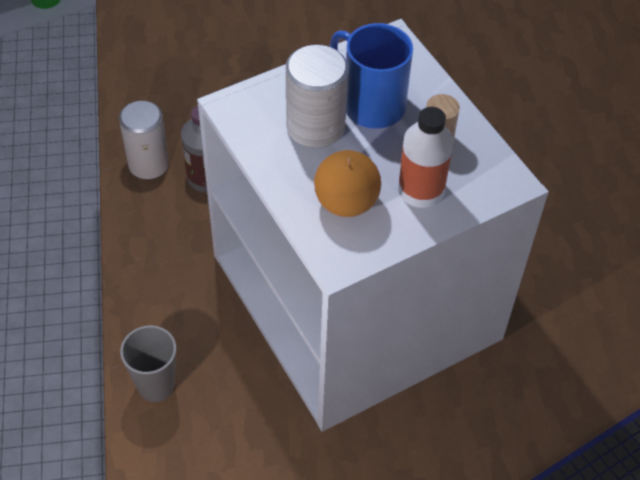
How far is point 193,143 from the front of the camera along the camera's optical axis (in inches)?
65.95

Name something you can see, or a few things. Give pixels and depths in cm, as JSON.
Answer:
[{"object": "cup", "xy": [150, 357], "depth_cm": 155.0}, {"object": "can", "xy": [316, 95], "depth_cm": 127.7}]

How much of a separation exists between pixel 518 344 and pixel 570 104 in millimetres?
492

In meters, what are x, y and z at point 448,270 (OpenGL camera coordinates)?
(0.157, -0.037, -1.348)

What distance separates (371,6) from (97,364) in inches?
44.91

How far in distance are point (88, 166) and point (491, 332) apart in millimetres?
1685

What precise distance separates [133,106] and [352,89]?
0.488 metres

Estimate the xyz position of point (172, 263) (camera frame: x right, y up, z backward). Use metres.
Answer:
(-0.226, -0.036, -1.684)

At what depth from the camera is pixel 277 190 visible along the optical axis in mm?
1320

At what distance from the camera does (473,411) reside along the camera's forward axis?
1550mm

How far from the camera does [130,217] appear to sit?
1732mm

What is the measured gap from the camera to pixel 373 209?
1307 millimetres

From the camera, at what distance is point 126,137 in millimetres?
1699

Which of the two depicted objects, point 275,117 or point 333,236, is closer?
point 333,236

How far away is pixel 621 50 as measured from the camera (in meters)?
1.962

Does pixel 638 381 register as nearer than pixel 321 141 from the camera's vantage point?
No

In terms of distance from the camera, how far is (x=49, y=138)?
3.032 m

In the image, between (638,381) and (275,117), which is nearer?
(275,117)
